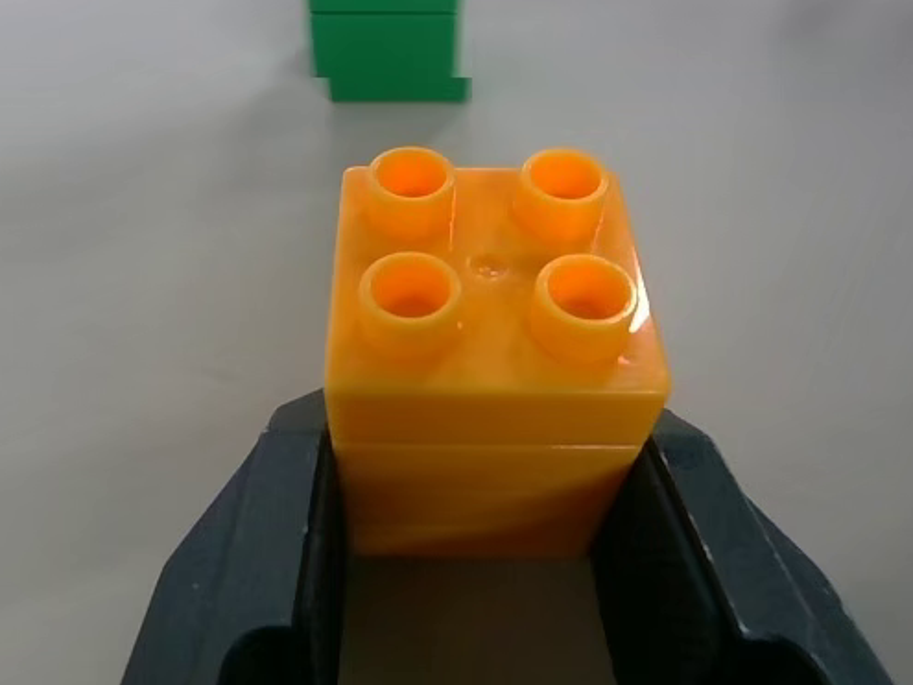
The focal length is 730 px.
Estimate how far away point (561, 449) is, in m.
0.073
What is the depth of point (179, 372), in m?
0.108
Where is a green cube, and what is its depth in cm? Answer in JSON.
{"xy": [386, 2], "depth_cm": 14.2}
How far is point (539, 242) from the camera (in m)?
0.082
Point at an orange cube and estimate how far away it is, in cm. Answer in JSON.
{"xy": [491, 351], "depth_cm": 7.1}
